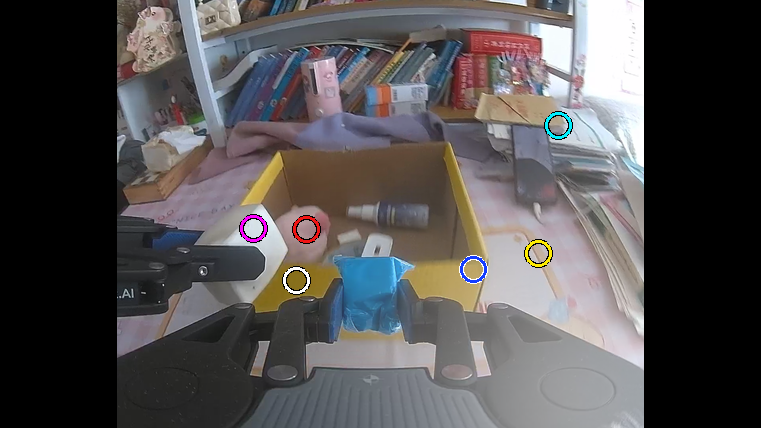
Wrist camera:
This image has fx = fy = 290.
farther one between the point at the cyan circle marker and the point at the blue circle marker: The point at the cyan circle marker.
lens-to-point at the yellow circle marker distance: 37.2cm.
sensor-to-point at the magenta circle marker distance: 16.1cm.
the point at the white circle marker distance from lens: 23.1cm.
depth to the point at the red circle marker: 33.1cm.
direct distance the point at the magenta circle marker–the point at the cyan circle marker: 55.4cm.
